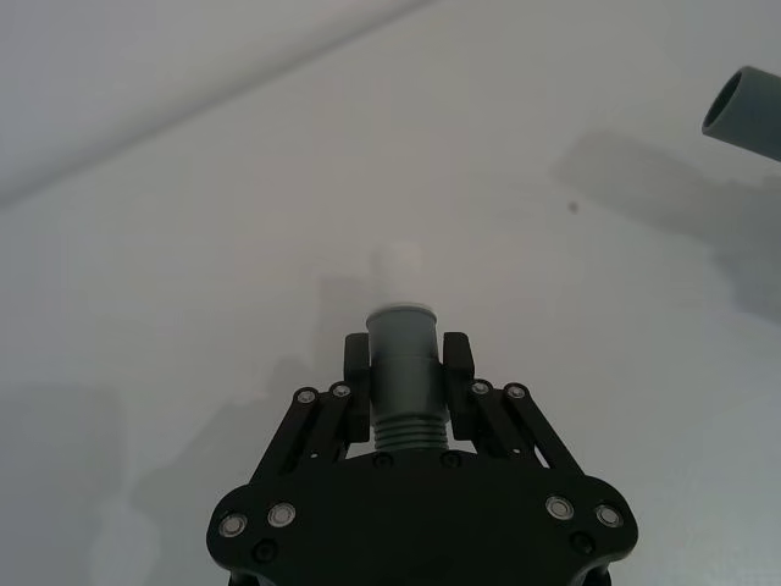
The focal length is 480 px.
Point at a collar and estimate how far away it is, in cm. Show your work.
Location: (403, 336)
Edge pixels: (371, 379), (439, 374)
Size in the image = √((439 − 371)² + (379 − 374)²) = 68 px
Physical size ≈ 2.3 cm
Depth = focal length × physical size / size in the image = 480 × 2.3 / 68 = 16.2 cm
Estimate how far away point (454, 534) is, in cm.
9.3
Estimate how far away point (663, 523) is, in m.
0.168
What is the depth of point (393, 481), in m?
0.105
